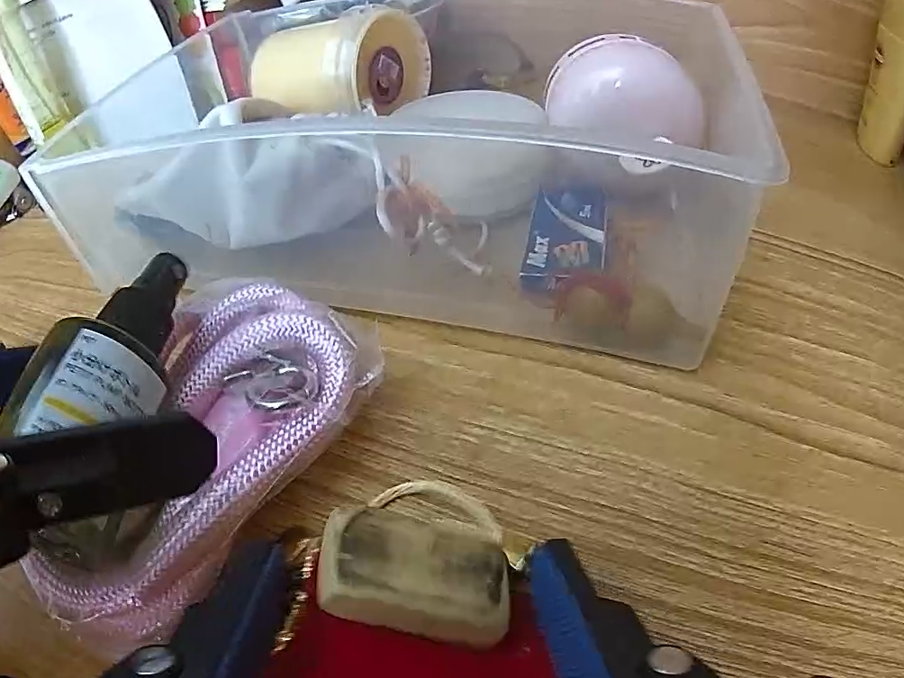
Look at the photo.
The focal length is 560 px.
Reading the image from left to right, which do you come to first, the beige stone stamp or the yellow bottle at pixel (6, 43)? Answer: The yellow bottle
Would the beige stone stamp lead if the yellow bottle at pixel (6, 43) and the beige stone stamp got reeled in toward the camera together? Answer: Yes
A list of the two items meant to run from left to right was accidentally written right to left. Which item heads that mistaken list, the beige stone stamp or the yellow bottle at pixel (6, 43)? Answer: The beige stone stamp
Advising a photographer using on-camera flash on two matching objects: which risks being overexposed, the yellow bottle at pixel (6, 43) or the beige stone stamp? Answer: The beige stone stamp
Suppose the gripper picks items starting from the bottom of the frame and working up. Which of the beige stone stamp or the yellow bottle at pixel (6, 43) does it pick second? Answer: The yellow bottle
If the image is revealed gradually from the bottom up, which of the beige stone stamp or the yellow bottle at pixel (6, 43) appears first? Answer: The beige stone stamp
